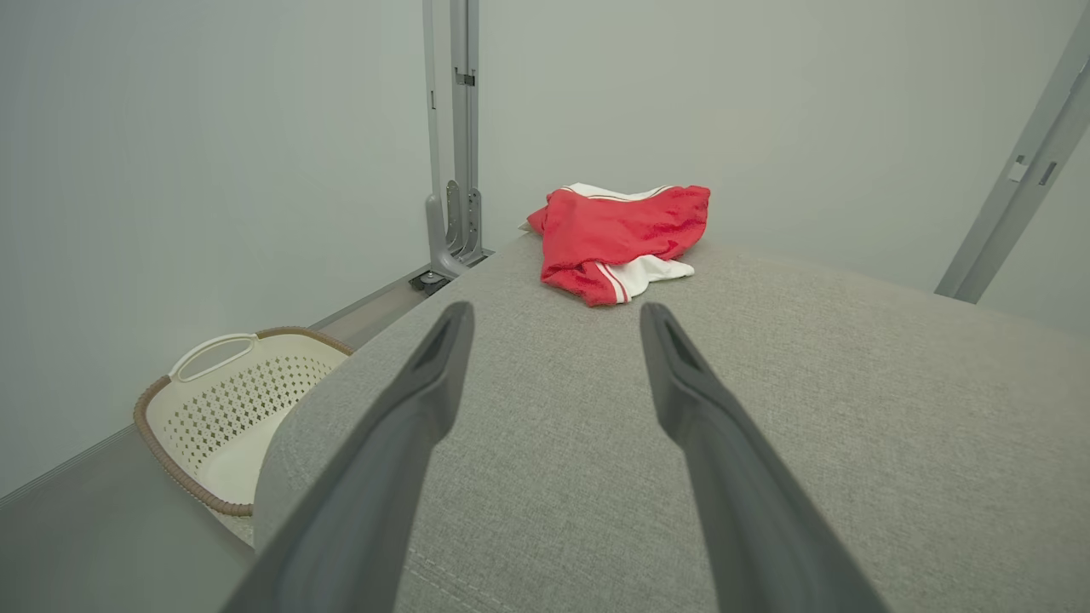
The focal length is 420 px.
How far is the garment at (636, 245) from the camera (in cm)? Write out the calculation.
True span ≈ 15.1 cm
Edges: (543, 243), (690, 247)
Apparent span = sqrt((690 - 543)^2 + (247 - 243)^2) = 147 px
Distance from the camera = focal length * true span / apparent span = 420 * 15.1 / 147 = 43.1 cm
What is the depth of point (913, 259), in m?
0.640
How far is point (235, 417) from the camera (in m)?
0.542
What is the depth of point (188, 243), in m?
0.490
